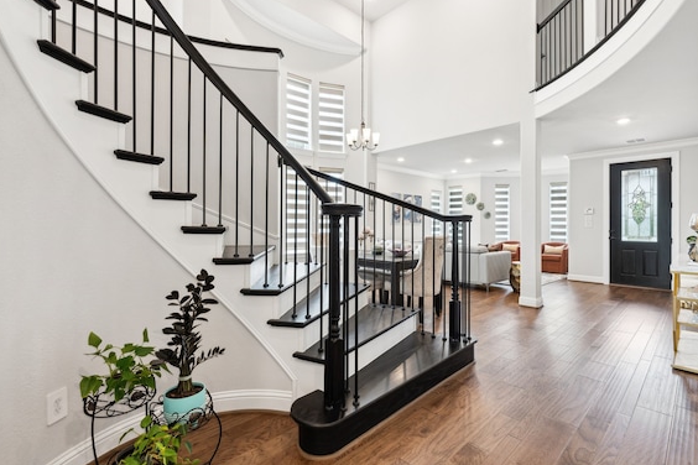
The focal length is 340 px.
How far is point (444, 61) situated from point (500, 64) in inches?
44.7

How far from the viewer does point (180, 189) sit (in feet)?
9.55

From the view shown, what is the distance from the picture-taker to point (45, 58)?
1406 millimetres

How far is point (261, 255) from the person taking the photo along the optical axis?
7.84 feet

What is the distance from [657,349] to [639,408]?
1.41 m

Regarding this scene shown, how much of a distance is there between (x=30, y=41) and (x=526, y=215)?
5008mm

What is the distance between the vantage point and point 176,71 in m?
2.87

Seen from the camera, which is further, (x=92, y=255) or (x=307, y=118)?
(x=307, y=118)

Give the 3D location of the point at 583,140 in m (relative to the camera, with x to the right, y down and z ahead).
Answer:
(3.94, -1.55, 5.72)

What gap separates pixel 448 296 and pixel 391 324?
3360 mm

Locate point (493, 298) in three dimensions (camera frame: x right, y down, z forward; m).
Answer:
(2.23, 1.02, 5.33)

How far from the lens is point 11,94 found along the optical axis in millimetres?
1287

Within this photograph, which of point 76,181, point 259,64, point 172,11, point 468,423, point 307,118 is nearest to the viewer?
point 76,181

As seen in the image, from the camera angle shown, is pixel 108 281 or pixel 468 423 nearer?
pixel 108 281

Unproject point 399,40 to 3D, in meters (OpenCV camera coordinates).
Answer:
(0.99, -3.78, 6.68)

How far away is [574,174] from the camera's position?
268 inches

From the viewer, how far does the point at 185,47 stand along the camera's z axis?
1867 mm

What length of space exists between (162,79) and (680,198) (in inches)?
293

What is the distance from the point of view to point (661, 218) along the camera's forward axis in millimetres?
5773

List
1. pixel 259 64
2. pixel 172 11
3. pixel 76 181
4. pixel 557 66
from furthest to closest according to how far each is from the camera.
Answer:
pixel 557 66 > pixel 172 11 > pixel 259 64 > pixel 76 181

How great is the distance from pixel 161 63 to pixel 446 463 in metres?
3.38

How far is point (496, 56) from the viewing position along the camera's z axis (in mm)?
5083
